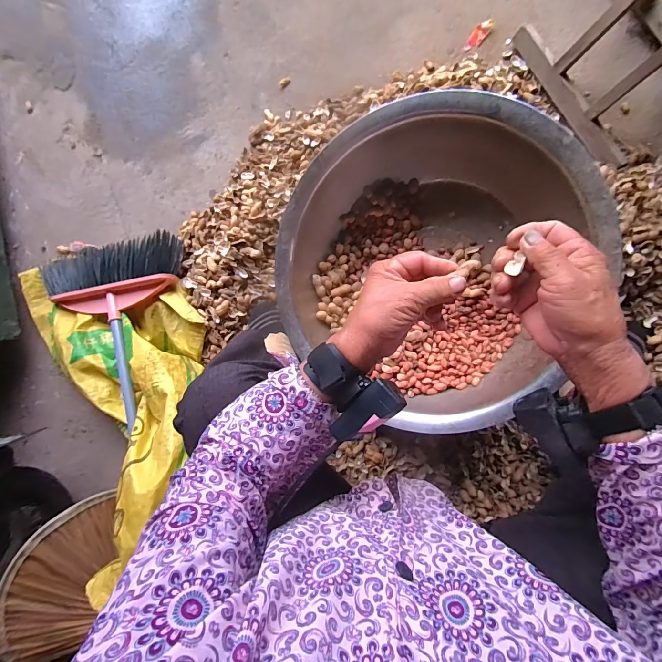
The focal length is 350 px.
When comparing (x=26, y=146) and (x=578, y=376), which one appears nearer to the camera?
(x=578, y=376)

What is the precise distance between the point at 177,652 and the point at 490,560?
252 mm

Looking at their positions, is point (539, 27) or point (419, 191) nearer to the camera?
point (419, 191)

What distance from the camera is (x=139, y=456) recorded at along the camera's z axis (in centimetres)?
61.6

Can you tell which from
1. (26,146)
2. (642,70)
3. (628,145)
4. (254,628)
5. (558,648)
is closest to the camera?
(254,628)

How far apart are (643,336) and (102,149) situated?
1.205 m

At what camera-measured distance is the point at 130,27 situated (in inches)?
31.28

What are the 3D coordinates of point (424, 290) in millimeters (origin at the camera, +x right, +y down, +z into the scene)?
(80, -35, 301)

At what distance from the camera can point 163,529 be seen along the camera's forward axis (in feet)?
0.848

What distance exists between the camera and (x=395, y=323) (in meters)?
0.300

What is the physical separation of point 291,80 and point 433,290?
2.262 feet

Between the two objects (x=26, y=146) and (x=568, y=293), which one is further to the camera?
(x=26, y=146)

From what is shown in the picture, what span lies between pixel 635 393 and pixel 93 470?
105.4cm

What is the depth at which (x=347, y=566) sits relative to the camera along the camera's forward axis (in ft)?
0.877

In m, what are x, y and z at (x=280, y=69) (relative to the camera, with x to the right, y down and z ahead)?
(-0.108, -0.560, 0.752)

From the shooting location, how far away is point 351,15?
716 mm

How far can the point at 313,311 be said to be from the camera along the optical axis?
0.635 meters

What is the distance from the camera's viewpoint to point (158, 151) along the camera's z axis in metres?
0.814

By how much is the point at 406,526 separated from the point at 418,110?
49.7 cm

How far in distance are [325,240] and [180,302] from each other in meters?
0.337

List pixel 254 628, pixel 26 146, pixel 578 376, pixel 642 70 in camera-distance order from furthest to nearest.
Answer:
1. pixel 26 146
2. pixel 642 70
3. pixel 578 376
4. pixel 254 628

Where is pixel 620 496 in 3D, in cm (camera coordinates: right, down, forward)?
(22.8, 13.0, 27.6)

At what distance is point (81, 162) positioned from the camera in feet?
2.793
